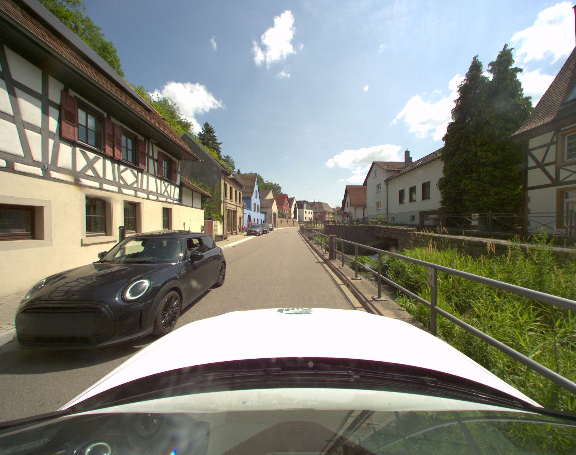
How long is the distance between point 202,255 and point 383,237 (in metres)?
13.8

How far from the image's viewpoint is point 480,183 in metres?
14.7

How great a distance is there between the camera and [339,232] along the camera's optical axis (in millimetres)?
18806

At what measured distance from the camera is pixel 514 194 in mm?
13311

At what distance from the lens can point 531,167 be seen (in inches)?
452

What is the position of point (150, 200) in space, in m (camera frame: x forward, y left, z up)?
(9.27, 6.11, 1.07)

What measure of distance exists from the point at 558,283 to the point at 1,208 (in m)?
10.8

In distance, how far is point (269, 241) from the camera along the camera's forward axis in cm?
2008

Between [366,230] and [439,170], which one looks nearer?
[366,230]

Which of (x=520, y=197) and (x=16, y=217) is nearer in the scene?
(x=16, y=217)

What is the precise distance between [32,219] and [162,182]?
608 cm

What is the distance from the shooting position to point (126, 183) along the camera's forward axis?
8090 millimetres

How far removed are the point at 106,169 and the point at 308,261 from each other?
8116 mm

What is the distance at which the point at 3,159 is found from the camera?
14.2 ft

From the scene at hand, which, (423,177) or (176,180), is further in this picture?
(423,177)

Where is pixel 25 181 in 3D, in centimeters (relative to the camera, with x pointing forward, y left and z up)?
(457, 564, 94)

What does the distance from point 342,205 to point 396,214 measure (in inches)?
1023

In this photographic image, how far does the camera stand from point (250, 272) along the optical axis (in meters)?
7.36

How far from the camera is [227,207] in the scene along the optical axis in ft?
78.4

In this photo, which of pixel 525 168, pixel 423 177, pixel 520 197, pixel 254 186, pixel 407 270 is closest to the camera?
pixel 407 270

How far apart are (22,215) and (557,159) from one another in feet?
65.6

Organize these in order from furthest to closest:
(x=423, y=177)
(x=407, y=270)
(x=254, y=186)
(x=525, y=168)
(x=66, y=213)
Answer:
(x=254, y=186)
(x=423, y=177)
(x=525, y=168)
(x=407, y=270)
(x=66, y=213)

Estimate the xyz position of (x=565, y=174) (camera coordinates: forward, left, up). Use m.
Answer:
(10.08, -12.78, 2.38)
